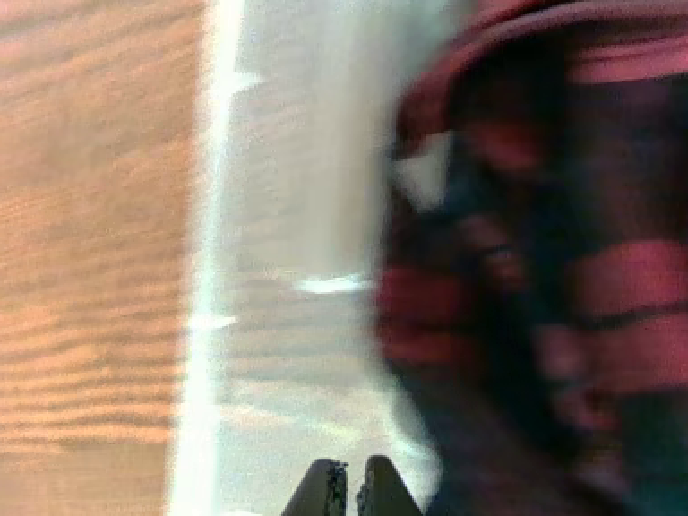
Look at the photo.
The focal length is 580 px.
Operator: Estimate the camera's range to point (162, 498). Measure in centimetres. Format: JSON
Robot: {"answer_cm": 29.1}
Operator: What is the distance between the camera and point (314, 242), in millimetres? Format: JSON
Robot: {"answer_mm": 260}
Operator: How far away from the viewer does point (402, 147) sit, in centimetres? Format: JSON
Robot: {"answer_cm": 23.6}
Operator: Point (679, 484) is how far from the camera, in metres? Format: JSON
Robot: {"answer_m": 0.190}
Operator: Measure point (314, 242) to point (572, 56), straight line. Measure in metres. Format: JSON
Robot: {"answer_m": 0.125}
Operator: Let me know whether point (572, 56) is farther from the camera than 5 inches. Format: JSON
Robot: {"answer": true}
